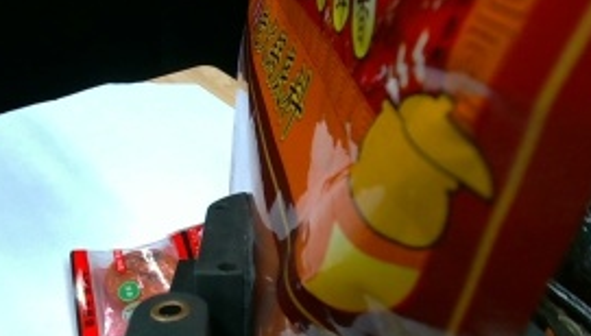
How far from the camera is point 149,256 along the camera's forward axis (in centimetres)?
38.8

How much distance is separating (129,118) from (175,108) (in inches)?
2.53

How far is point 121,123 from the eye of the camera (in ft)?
1.920

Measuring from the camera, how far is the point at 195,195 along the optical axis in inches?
19.30

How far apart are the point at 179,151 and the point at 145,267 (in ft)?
0.661

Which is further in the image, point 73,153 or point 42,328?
point 73,153

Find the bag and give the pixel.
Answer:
(450, 101)

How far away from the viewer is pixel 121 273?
0.368m

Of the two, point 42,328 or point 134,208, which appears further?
point 134,208

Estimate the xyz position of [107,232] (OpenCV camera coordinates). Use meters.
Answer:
(-0.178, 0.061, 0.433)

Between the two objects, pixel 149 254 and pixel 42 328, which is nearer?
pixel 42 328

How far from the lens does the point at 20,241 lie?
0.411 meters

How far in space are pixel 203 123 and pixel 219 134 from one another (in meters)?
0.033

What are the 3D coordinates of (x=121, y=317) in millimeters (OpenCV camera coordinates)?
(-134, 115, 347)

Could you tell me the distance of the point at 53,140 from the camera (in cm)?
53.8

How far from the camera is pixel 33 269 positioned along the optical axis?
0.387 metres

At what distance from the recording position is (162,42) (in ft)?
4.690

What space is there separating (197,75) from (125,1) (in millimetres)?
716
